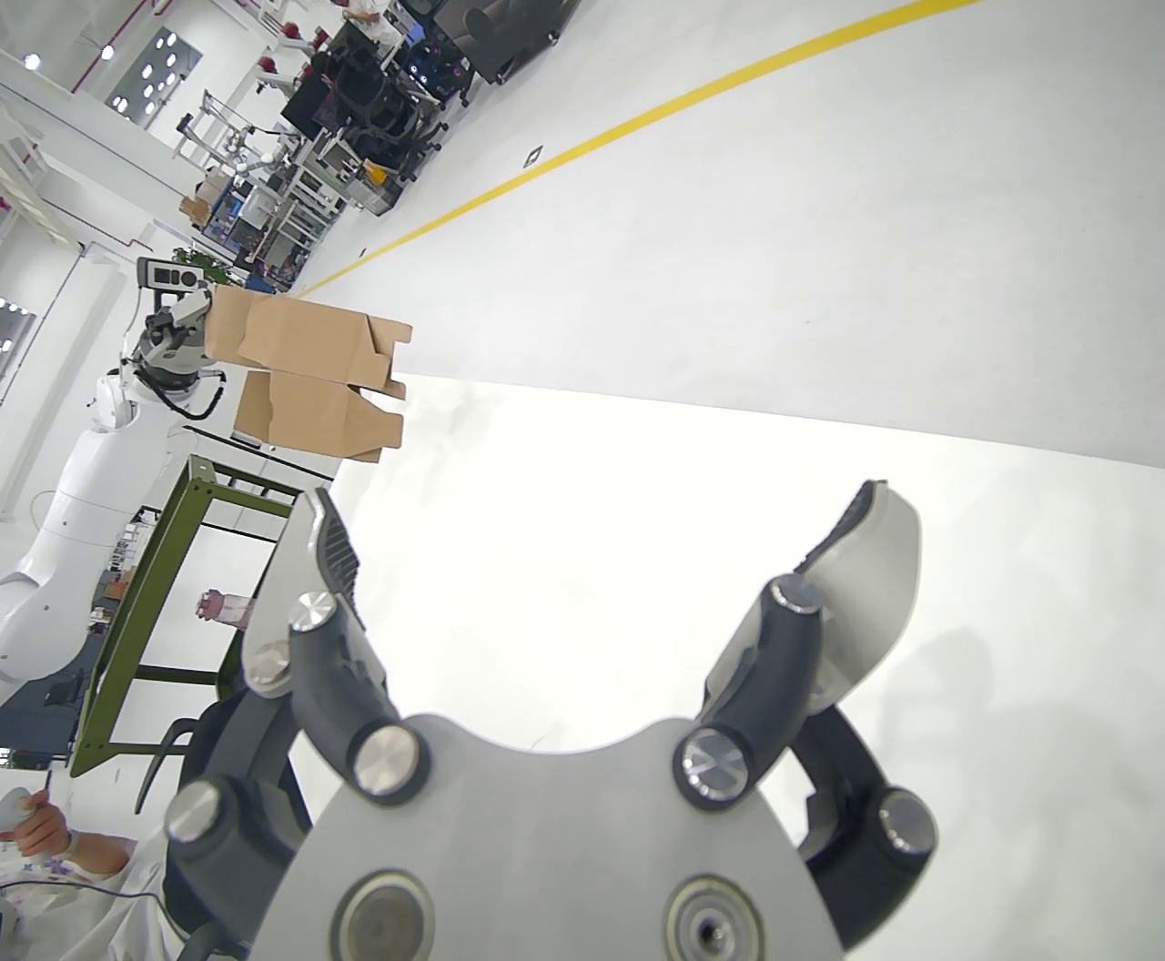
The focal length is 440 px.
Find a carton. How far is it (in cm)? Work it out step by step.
Pixel: (309, 359)
Edges: (291, 447), (319, 305)
Size in the image = √((319 - 291)² + (447 - 305)²) = 145 px
Actual size ≈ 15.3 cm
Distance = focal length · actual size / size in the image = 440 · 15.3 / 145 = 46.4 cm
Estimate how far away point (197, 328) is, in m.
0.46
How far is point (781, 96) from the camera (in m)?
1.32
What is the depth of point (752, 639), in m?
0.07
